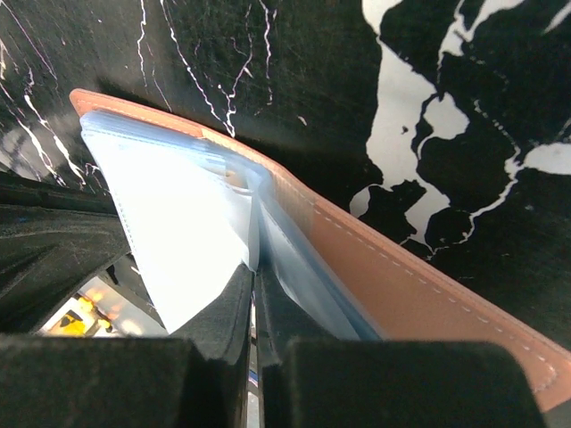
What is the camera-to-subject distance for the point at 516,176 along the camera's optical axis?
70 mm

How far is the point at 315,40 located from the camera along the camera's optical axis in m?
0.073

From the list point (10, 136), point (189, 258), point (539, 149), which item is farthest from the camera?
point (10, 136)

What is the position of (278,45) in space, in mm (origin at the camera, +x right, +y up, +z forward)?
(-1, 34, 78)

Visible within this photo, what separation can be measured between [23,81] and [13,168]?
165mm

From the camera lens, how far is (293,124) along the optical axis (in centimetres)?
9.2

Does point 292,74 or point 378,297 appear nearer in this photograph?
point 292,74

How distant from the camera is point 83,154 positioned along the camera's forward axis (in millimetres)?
185

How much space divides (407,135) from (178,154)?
0.217 feet

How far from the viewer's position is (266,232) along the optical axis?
0.364 ft

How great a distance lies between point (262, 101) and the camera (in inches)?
3.61

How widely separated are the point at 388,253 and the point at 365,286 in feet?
0.044

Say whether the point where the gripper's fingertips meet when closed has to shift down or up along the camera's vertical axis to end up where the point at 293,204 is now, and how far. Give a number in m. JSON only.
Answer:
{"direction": "up", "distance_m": 0.023}

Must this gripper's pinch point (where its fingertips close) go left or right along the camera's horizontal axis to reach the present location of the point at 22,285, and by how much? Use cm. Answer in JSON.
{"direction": "left", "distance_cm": 7.5}

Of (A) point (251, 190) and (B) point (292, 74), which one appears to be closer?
(B) point (292, 74)

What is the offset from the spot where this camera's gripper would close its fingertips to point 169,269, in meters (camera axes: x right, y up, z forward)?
(-0.036, -0.002, 0.008)

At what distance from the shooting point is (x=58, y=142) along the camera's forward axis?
193 mm

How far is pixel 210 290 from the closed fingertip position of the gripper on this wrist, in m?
0.021

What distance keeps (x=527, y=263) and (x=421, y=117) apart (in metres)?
0.038

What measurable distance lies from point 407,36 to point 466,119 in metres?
0.017

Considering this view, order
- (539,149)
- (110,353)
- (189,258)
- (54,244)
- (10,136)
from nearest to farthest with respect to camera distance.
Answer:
(110,353) < (539,149) < (54,244) < (189,258) < (10,136)

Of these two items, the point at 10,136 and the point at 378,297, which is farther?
the point at 10,136

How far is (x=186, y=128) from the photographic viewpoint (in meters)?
0.115

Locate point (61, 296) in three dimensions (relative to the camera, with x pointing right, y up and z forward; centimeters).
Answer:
(-8.2, -3.0, 13.5)

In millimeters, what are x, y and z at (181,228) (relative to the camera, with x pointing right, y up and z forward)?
(-37, -5, 135)

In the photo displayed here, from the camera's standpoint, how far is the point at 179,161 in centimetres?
11.4
